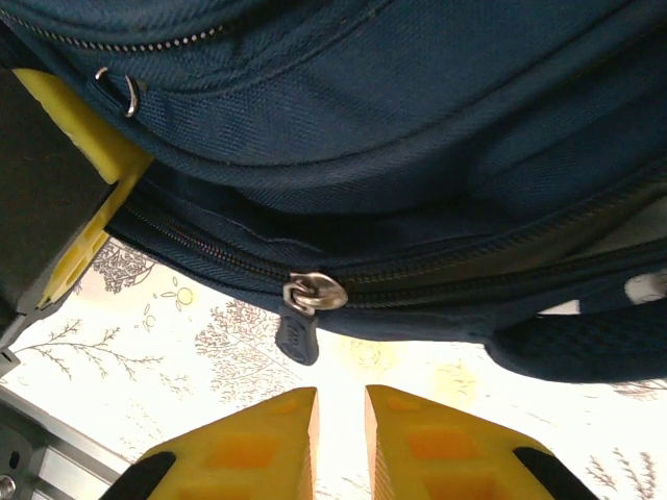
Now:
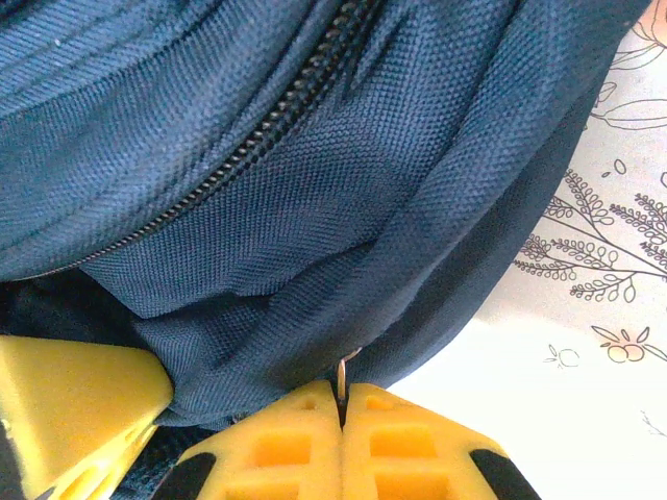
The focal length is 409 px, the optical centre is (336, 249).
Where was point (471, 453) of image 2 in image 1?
on the gripper
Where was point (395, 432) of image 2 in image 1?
moved
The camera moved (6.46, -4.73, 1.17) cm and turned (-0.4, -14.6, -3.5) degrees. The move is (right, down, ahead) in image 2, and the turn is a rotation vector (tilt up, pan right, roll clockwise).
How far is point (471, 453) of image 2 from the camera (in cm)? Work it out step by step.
In image 1: it moves with the camera, so can't triangulate
Estimated depth ≈ 6.2 cm
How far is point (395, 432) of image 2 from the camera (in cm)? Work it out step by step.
In image 1: it moved, so can't triangulate
Estimated depth ≈ 7.1 cm
